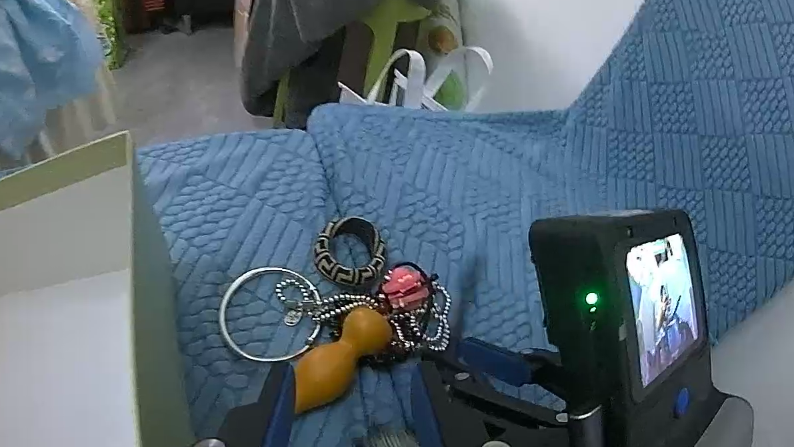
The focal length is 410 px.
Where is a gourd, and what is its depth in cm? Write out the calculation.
Pixel: (335, 362)
Endpoints: (321, 344), (353, 379)
Span in the image = sqrt((353 - 321)^2 + (379 - 344)^2) = 47 px
Physical span: about 2.6 cm
Depth = focal length * physical span / span in the image = 410 * 2.6 / 47 = 22.7 cm
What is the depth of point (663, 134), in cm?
34.9
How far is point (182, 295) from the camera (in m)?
0.248
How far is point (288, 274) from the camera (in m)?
0.267
